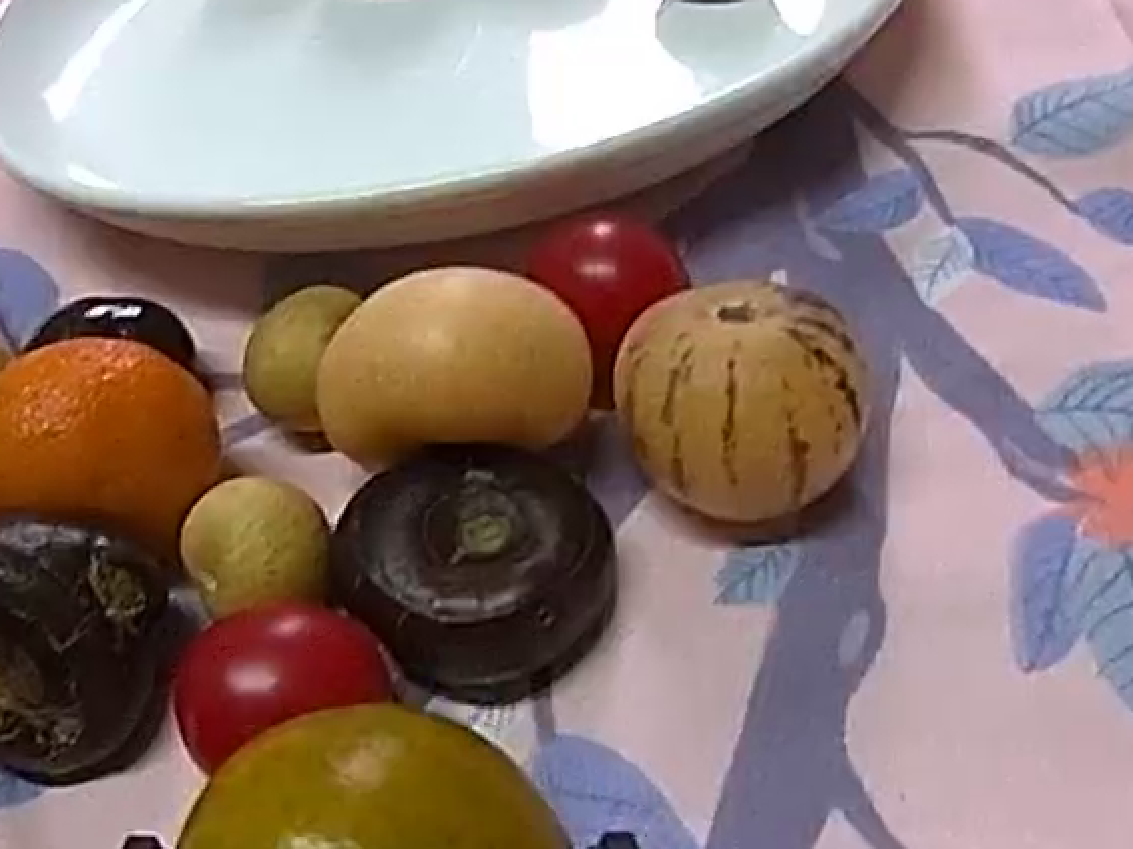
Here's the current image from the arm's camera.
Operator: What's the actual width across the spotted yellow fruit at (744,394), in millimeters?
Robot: 39 mm, roughly.
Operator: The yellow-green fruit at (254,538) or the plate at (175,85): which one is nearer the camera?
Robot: The yellow-green fruit is in front.
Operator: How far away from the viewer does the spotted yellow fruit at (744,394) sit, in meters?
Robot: I'd say 0.18 m.
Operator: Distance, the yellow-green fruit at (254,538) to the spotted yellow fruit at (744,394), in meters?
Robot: 0.08 m
